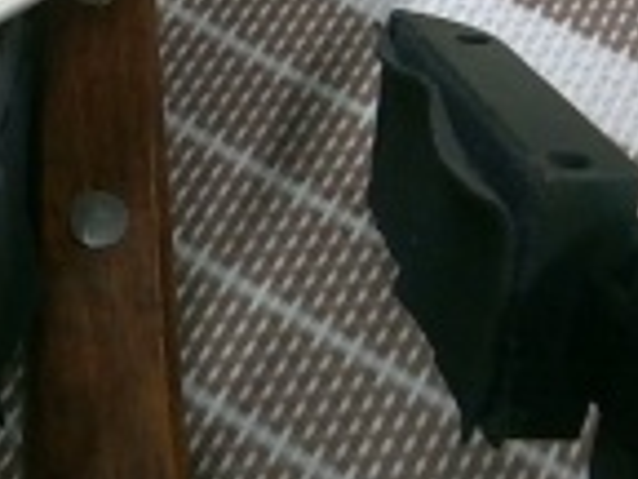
Work out how far the surface at (582, 445) is from the wooden handle at (104, 374). Give it in millimetres. 53 millimeters
Which lies at the greater depth: the wooden handle at (104, 374) or the surface at (263, 130)? The surface at (263, 130)
Could you work out the distance between the surface at (414, 365) and the surface at (294, 423)? Give it in millimetres. 15 millimeters
How much distance lies between the surface at (126, 113) and the surface at (166, 33), point to point? Give it in millimetres. 22 millimeters
